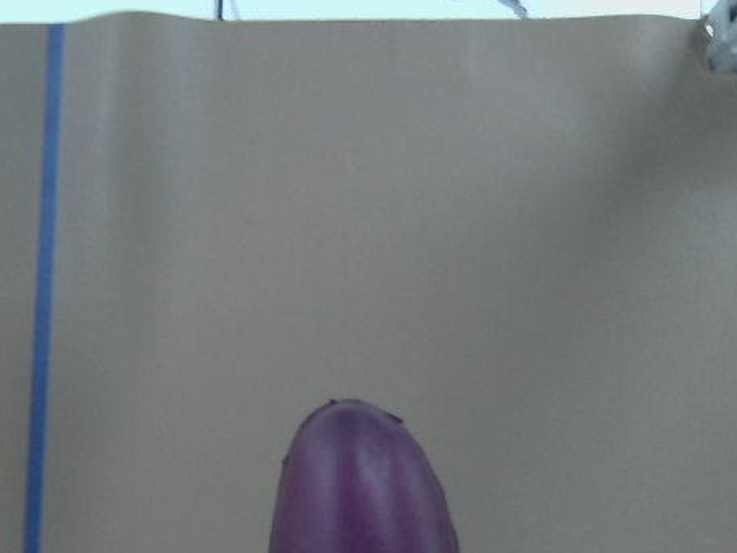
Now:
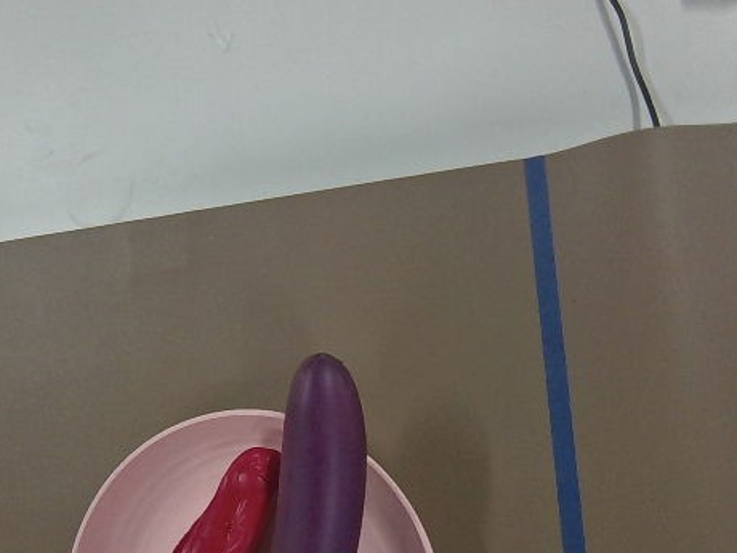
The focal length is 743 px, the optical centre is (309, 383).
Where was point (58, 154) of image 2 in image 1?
out of view
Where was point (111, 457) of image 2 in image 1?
out of view
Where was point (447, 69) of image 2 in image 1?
out of view
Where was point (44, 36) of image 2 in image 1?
out of view
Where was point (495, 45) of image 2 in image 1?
out of view
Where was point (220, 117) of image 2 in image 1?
out of view
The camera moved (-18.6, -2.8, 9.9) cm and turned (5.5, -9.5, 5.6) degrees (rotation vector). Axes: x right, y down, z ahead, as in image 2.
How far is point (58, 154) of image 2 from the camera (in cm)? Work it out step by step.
Same point in image 1: out of view, so can't triangulate
Depth ≈ 57.6 cm
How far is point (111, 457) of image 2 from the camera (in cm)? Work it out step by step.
Same point in image 1: out of view, so can't triangulate
Depth ≈ 42.9 cm
